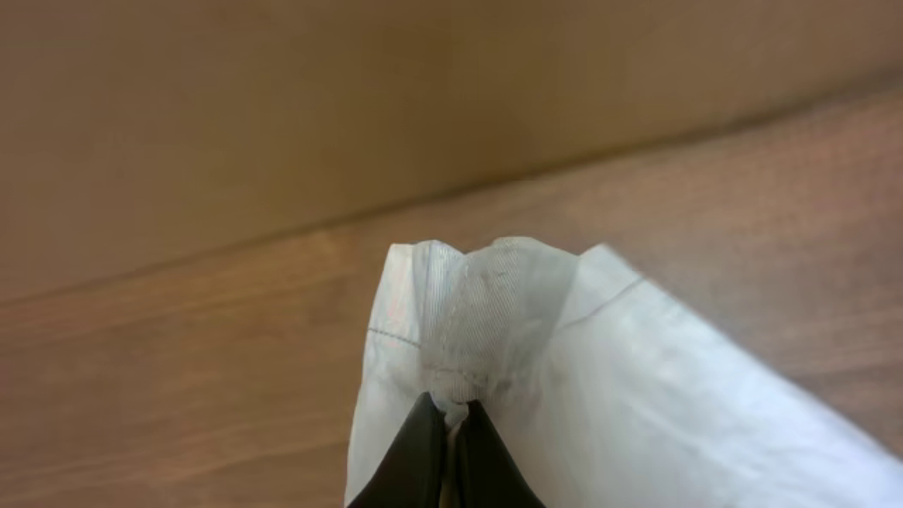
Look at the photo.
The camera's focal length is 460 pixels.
To grab the white fabric at (x=646, y=421), do I steer left or right? Tell me briefly.
Easy: right.

What up/down adjustment of the end effector, in its own frame, centers it on the white fabric at (x=646, y=421) (centimeters)? Tell me briefly.
Estimate: 13.4 centimeters down.

Advance the TCP 5 centimeters along its approach direction: would it remain short of the white fabric at (x=646, y=421)?
Yes

